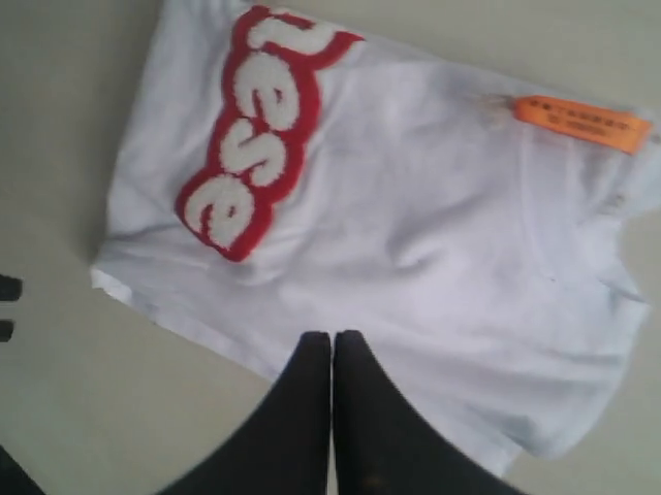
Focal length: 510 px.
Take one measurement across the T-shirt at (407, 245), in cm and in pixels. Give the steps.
Actual size ≈ 34.2 cm
Edge pixels: (116, 163), (646, 313)
Size in the image = √((646 − 116)² + (313 − 163)²) = 551 px
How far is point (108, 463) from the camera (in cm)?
40.3
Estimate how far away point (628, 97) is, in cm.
26.4
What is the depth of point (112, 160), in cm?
39.8
